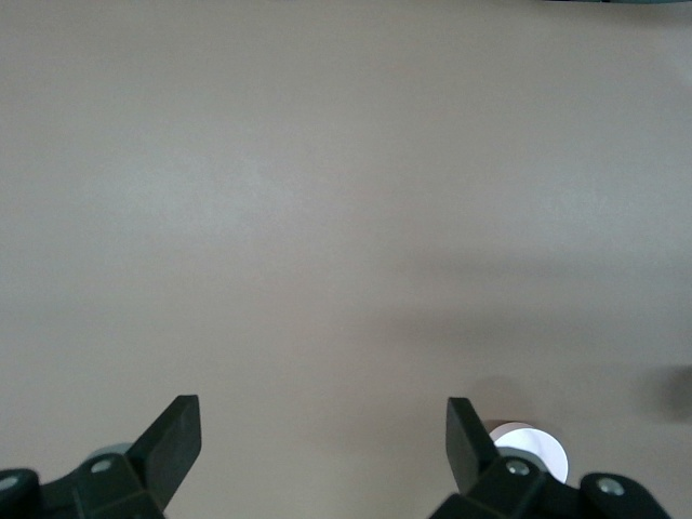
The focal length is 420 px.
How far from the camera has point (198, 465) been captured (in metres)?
0.64

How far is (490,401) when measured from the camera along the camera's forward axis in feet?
2.04

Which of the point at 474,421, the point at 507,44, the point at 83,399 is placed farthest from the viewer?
the point at 83,399

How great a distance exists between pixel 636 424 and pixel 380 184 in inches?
20.64

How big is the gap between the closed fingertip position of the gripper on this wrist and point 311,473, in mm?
539

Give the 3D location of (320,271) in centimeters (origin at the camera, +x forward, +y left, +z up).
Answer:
(60.9, 4.2, -1.1)

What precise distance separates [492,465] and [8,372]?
764 mm

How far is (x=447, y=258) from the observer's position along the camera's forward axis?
60.4 cm

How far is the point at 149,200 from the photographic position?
0.60 m

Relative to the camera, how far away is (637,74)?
0.58 meters

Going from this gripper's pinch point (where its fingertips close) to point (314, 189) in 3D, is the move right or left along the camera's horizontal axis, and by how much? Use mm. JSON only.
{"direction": "left", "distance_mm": 40}

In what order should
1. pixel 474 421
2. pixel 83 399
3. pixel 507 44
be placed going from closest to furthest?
1. pixel 474 421
2. pixel 507 44
3. pixel 83 399

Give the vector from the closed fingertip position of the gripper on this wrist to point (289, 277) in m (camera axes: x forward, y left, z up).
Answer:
(0.446, 0.077, 0.043)

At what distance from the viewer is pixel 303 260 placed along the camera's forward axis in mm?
607

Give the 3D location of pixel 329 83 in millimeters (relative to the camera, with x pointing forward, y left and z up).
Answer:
(586, 28, 253)

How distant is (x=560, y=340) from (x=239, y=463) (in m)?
0.52

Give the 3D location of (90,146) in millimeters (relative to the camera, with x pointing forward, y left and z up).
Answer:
(597, 372, 169)

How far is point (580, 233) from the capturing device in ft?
1.97

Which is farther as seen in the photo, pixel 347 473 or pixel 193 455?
pixel 347 473

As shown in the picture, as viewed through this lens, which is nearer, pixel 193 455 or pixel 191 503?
pixel 193 455

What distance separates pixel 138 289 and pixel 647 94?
2.551ft

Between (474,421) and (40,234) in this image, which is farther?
(40,234)

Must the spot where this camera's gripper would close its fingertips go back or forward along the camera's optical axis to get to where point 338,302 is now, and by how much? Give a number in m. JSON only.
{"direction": "forward", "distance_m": 0.448}

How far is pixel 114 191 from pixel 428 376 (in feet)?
1.75

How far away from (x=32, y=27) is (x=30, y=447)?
616 millimetres

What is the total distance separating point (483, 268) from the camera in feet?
1.99

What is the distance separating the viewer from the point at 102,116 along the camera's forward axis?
0.59 metres
